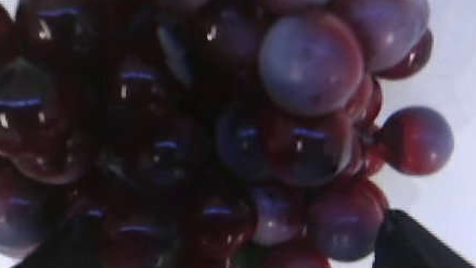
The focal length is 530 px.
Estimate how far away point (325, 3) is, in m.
0.10
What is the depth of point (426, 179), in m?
0.17
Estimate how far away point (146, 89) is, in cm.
10.3
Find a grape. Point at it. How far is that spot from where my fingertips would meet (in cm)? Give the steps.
Where the fingertips would meet: at (234, 226), depth ≈ 12.1 cm
Grape: at (310, 56), depth ≈ 9.2 cm
Forward = object depth - fingertip depth = 9.2 - 12.1 = -2.9 cm
Right of the fingertips ≈ 1.3 cm
Down from the fingertips ≈ -3.5 cm
Distance = √(forward² + right² + down²) = √((-2.9)² + 1.3² + (-3.5)²) = 4.7 cm
